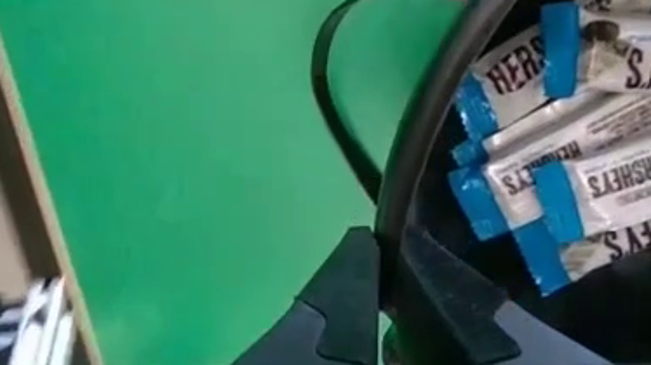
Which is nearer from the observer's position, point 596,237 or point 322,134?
point 596,237

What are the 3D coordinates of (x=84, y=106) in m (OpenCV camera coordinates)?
(-0.110, -0.035, 0.258)

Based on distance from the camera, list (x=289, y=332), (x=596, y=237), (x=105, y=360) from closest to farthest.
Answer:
(x=289, y=332) < (x=596, y=237) < (x=105, y=360)

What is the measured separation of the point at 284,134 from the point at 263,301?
84mm

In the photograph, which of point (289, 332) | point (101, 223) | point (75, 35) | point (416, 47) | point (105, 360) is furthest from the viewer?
point (105, 360)

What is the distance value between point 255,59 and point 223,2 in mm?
27

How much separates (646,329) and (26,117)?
264 mm

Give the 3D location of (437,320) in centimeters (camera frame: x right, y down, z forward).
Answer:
(1.4, 1.7, 7.2)

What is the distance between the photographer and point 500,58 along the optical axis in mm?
139

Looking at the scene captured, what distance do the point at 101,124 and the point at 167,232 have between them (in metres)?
0.059

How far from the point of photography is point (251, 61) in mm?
240

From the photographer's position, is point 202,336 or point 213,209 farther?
point 202,336

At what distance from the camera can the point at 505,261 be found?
0.155 metres

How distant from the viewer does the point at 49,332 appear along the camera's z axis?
28.6 cm

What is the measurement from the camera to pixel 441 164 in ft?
0.482

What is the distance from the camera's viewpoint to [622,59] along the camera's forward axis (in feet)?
0.437

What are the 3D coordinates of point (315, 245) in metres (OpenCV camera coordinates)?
(-0.004, 0.029, 0.261)

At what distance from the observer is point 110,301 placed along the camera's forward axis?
28.9 centimetres

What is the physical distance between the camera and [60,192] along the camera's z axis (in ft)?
0.899

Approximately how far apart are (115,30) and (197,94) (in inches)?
1.78

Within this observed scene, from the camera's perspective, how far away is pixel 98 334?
29.6cm

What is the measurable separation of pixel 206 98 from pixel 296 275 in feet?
0.302
